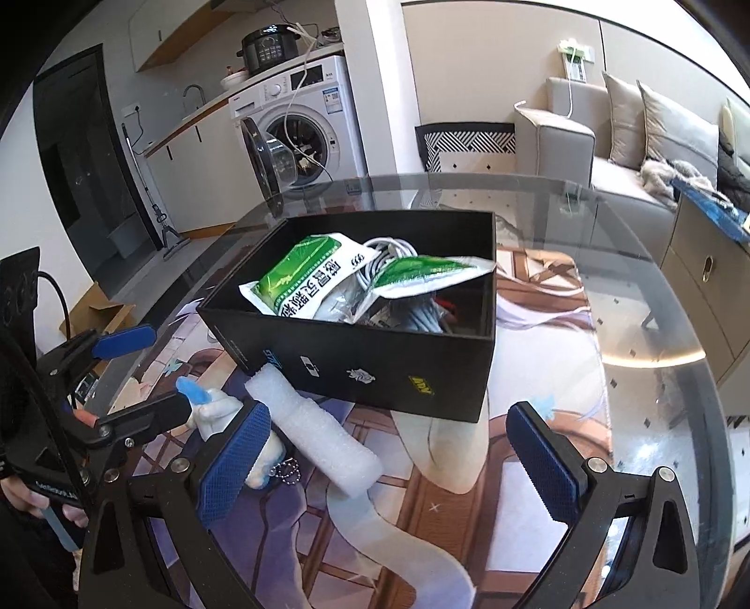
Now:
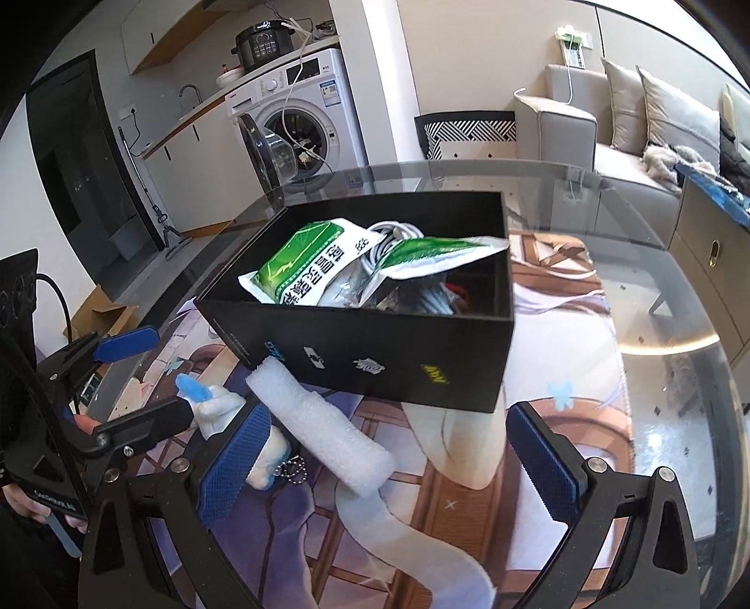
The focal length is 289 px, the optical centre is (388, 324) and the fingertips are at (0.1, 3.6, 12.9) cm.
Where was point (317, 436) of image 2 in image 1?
[311, 440]
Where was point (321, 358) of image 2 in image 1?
[316, 367]
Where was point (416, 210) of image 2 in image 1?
[410, 227]
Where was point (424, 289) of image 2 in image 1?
[415, 305]
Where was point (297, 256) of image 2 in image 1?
[296, 269]
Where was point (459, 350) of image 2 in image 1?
[445, 365]
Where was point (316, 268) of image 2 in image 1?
[313, 282]
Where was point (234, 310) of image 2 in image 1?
[235, 319]
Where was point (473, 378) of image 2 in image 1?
[457, 390]
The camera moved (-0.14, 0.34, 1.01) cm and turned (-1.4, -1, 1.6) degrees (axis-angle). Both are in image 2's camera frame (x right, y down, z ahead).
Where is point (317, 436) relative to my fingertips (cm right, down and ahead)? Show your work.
Match in image 1: (311, 440)
Lens distortion: small
Corrected for the turn = (311, 440) rotated by (1.4, 1, -1.6) degrees = (320, 433)
Disparity in x = 320 - 317 = 3 px, too small to triangulate
Depth ≈ 12.0 cm
Right of the camera ≈ -3.2 cm
Down from the camera ≈ 5.0 cm
Offset = (right, down, depth) - fingertips = (-3.2, 5.0, 12.0) - (0.1, 3.6, 12.9) = (-3.3, 1.4, -0.9) cm
Would closing now pinch that exact spot? maybe
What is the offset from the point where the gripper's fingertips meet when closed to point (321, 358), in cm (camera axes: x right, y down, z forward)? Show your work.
Match in image 1: (316, 367)
Lens distortion: small
Corrected for the turn = (316, 367) rotated by (1.4, 1, -1.6) degrees = (323, 362)
Disparity in y = 362 - 358 = 4 px, too small to triangulate
Depth ≈ 14.8 cm
Right of the camera = (x - centre x) × depth / focal length = (321 - 388) × 14.8 / 289 = -3.4 cm
Down from the camera = (y - centre y) × depth / focal length = (358 - 324) × 14.8 / 289 = 1.7 cm
Offset = (right, down, depth) - fingertips = (-3.4, 1.7, 14.8) - (0.1, 3.6, 12.9) = (-3.5, -1.9, 1.9) cm
Would closing now pinch that exact spot? no
